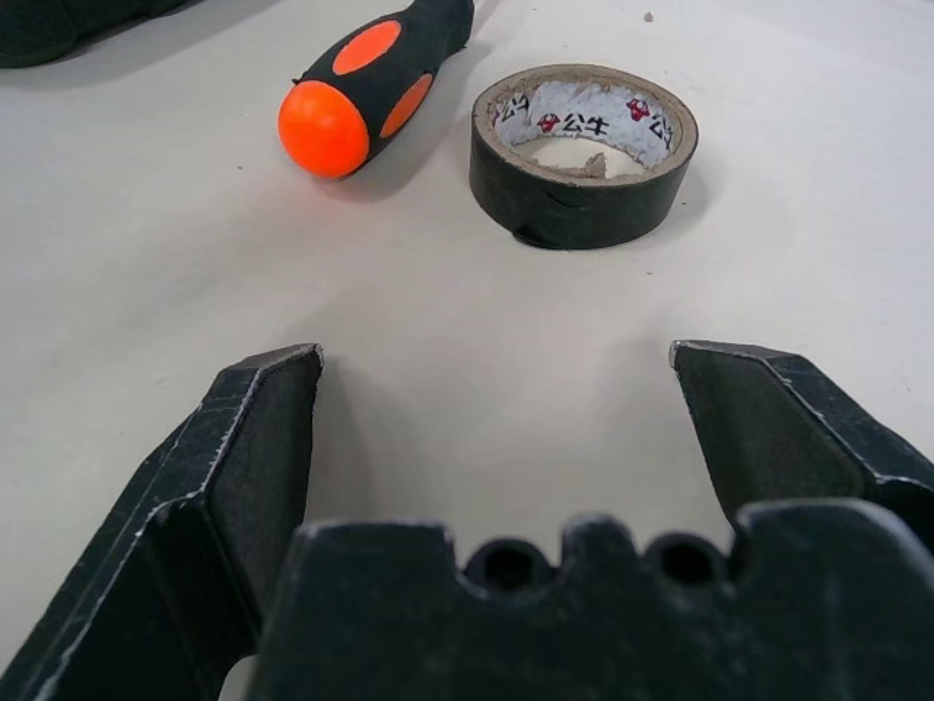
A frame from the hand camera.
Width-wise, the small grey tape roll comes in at 4.7 cm.
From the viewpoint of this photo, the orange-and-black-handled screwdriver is 13.0 cm away.
